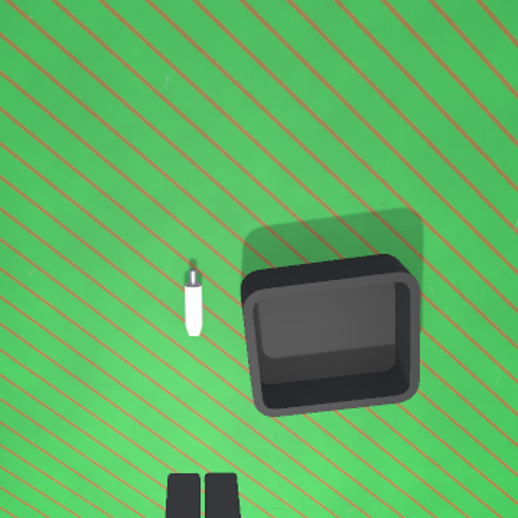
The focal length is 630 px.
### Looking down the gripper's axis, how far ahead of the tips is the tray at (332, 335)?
27.5 cm

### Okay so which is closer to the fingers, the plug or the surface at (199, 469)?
the plug

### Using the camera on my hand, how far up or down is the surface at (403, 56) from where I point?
up 10.1 cm

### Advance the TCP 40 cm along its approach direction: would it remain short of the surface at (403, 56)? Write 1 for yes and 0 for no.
0

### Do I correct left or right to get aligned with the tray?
right

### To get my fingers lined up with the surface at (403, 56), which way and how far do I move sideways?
right 12.2 cm

